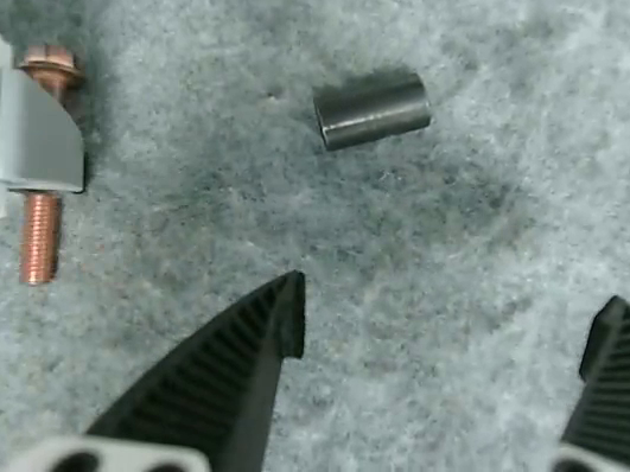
Question: check: width of the dark metal sleeve at (370, 108) < 2.1 centimeters?
Answer: no

Question: Distance of the dark metal sleeve at (370, 108) from the lens? Tell me briefly.
Answer: 16.2 centimeters.

